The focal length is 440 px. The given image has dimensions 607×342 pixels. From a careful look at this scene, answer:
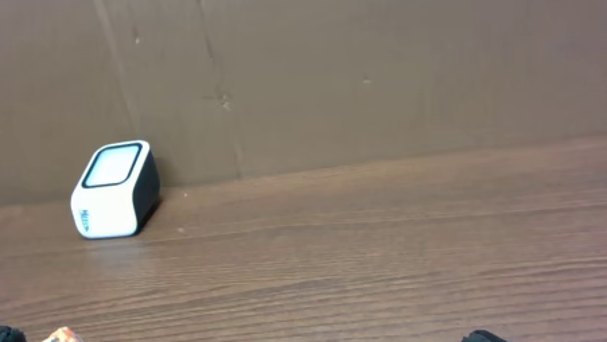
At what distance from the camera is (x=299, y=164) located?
0.65 m

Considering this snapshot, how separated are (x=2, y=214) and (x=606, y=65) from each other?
0.89 m

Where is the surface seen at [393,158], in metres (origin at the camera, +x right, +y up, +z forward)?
(0.124, 0.017, 0.634)

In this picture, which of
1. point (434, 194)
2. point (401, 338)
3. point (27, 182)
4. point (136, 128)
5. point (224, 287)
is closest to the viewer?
point (401, 338)

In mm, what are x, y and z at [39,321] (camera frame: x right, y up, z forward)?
(-265, -151, 403)

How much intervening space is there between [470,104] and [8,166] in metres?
0.72

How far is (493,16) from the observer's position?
1.816 ft

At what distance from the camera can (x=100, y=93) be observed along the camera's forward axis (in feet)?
2.04

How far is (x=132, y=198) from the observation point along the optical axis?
52.3 cm

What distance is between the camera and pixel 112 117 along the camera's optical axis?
2.093ft

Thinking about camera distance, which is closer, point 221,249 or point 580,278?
point 580,278

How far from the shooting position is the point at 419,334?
0.33 metres

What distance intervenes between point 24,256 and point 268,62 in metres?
0.41

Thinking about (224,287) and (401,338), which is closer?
(401,338)

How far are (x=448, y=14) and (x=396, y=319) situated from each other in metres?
0.38

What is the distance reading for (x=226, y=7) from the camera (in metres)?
0.56

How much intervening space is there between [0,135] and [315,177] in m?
0.52

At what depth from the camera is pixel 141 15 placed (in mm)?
573

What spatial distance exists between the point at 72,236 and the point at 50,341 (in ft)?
0.96

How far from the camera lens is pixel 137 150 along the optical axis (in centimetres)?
58.4

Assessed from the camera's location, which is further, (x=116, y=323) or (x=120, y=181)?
(x=120, y=181)

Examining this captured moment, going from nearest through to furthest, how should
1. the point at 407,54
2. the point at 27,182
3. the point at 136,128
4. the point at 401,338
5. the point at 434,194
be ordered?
the point at 401,338, the point at 434,194, the point at 407,54, the point at 136,128, the point at 27,182

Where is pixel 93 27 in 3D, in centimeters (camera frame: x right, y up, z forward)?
(-29.1, 19.9, 58.3)
